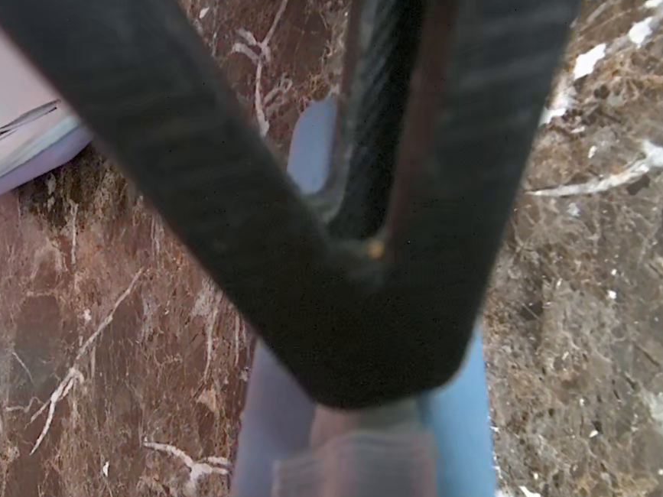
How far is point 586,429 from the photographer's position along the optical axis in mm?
206

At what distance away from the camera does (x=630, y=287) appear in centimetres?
20.6

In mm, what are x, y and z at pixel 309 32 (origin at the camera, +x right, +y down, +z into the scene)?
(-13, -113, 302)

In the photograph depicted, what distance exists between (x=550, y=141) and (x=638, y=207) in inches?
1.74

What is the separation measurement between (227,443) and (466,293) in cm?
27.4

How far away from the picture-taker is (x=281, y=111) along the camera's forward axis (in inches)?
12.03

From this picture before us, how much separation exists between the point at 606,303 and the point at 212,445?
0.22 m

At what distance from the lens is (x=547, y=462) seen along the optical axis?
0.21 m

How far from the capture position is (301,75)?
301mm

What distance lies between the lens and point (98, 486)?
0.34 m

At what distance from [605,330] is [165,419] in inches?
9.89

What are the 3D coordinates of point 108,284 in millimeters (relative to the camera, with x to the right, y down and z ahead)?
(-157, 25, 360)

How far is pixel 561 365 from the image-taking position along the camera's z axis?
0.21 meters

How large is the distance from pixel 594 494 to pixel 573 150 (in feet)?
0.44

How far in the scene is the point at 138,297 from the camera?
0.34 meters

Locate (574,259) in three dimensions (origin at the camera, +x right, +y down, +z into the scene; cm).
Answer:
(10.2, 0.5, 21.8)

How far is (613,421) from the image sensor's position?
202 mm
